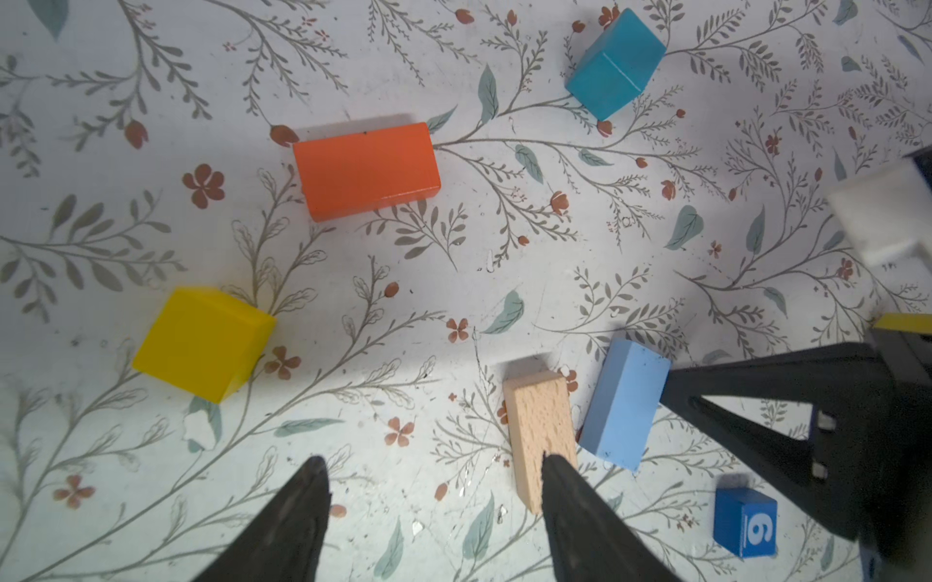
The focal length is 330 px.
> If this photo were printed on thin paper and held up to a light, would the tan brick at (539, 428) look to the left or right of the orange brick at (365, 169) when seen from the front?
Right.
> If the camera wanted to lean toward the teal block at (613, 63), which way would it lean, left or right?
Right.
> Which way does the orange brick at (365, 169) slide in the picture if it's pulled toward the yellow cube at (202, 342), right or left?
Left.
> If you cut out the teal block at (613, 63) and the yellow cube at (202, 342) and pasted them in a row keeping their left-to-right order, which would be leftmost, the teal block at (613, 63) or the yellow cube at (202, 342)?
The yellow cube.
